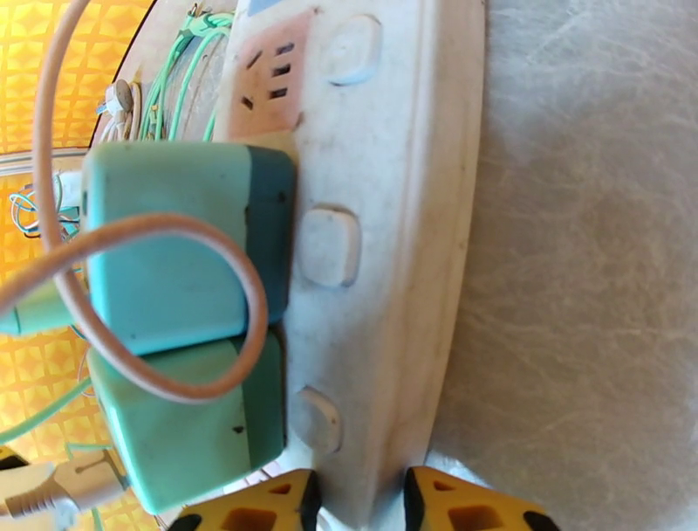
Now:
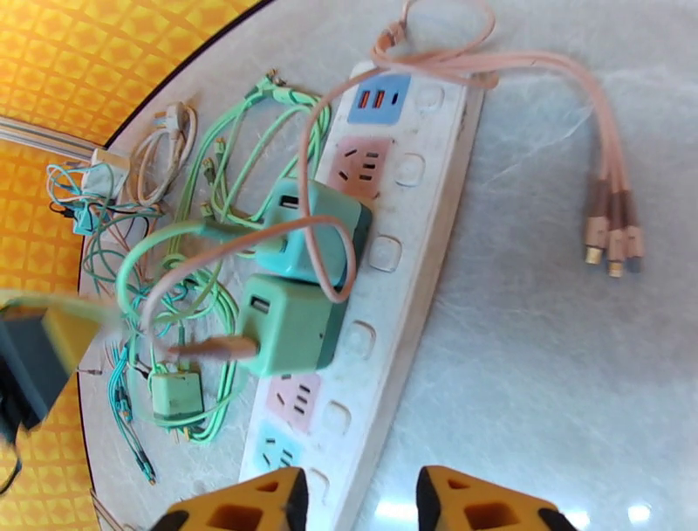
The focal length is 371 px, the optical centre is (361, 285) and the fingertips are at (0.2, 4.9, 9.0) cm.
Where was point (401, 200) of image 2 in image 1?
[344, 117]
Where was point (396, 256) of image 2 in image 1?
[350, 251]
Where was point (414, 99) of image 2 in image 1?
out of view
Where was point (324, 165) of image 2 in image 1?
[223, 97]
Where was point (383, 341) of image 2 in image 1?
[355, 433]
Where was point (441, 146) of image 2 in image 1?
out of view
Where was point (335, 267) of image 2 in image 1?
[223, 305]
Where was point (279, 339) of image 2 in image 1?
[142, 468]
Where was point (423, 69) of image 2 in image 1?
out of view
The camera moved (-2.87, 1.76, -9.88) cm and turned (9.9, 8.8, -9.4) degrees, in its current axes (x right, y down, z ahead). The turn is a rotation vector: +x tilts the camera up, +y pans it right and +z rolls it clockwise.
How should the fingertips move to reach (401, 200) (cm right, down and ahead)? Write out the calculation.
Match in image 1: (344, 117)
Lens distortion: small
With the camera's turn undone = (344, 117) rotated by (-9.9, -8.8, 9.4) degrees = (310, 182)
Disparity in x = 310 - 401 = -91 px
Pixels from centre = 310 - 361 = -51 px
Depth = (focal length · move right - pixels from centre · move ahead) / disparity = (371 · (-2.87) - (-51) · (-9.88)) / (-91) = (-1064.77 - 503.88) / (-91) = -1568.65 / (-91) = 17.2 cm
Right of the camera = (x - centre x) · depth / focal length = (401 - 361) · 17.2 / 371 = 1.9 cm
Down from the camera = (y - centre y) · depth / focal length = (200 - 285) · 17.2 / 371 = -3.9 cm
From the fingertips = (right, down, depth) - fingertips = (1.9, -3.9, 17.2) - (0.2, 4.9, 9.0) = (1.7, -8.8, 8.2) cm
Between the fingers? no
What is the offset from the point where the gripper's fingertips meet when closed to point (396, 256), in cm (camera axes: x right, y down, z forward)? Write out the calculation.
Match in image 1: (350, 251)
Lens distortion: small
With the camera's turn undone = (350, 251) rotated by (-9.9, -8.8, 9.4) degrees = (293, 309)
Disparity in x = 293 - 396 = -103 px
Pixels from centre = 293 - 361 = -68 px
Depth = (focal length · move right - pixels from centre · move ahead) / disparity = (371 · (-2.87) - (-68) · (-9.88)) / (-103) = (-1064.77 - 671.84) / (-103) = -1736.61 / (-103) = 16.9 cm
Right of the camera = (x - centre x) · depth / focal length = (396 - 361) · 16.9 / 371 = 1.6 cm
Down from the camera = (y - centre y) · depth / focal length = (256 - 285) · 16.9 / 371 = -1.3 cm
From the fingertips = (right, down, depth) - fingertips = (1.6, -1.3, 16.9) - (0.2, 4.9, 9.0) = (1.4, -6.2, 7.9) cm
Between the fingers? no
